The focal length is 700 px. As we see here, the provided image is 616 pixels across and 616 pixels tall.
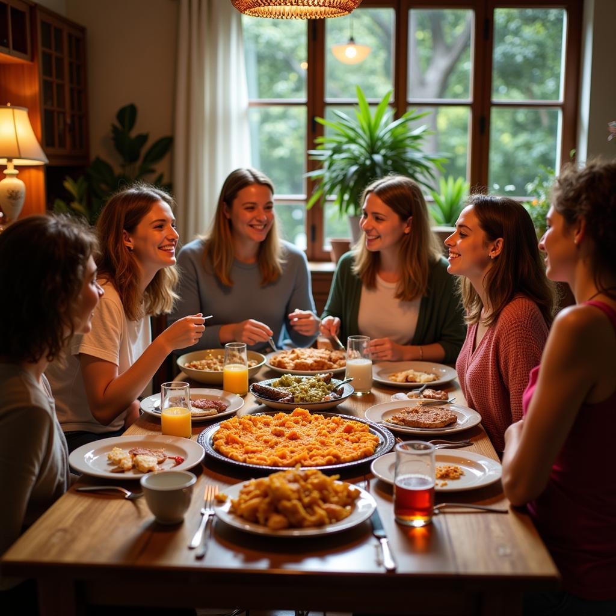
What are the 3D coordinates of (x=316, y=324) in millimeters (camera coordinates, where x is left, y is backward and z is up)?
(-32, -2750, -65)

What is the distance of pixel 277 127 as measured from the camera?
15.6 feet

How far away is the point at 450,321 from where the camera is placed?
2.72 m

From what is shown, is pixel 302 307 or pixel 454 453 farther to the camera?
pixel 302 307

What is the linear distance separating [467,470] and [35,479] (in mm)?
897

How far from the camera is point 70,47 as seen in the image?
4.33 m

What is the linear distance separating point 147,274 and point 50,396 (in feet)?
2.65

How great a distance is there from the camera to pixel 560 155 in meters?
4.64

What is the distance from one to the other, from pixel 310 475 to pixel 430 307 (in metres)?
1.55

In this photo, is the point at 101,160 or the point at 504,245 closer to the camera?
the point at 504,245

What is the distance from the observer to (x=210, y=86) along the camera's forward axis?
14.8 feet

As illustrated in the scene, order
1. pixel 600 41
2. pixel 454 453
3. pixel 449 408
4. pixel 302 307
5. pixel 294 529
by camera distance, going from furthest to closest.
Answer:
pixel 600 41 > pixel 302 307 > pixel 449 408 > pixel 454 453 > pixel 294 529

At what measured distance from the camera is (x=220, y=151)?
4.52 meters

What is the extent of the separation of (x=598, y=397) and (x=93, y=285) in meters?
1.07

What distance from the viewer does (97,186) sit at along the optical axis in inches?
171

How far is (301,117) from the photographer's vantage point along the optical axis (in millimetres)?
4707

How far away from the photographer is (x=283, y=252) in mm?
3143

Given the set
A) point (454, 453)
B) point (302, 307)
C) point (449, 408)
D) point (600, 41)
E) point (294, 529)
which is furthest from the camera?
point (600, 41)

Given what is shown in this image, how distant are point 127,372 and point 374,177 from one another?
2.63m

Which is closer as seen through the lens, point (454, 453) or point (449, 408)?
point (454, 453)

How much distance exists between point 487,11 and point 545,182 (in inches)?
45.8

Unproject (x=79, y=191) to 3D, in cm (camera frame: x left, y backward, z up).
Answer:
(136, -415, 69)

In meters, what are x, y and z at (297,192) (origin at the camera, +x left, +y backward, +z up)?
(0.07, -4.82, 0.80)
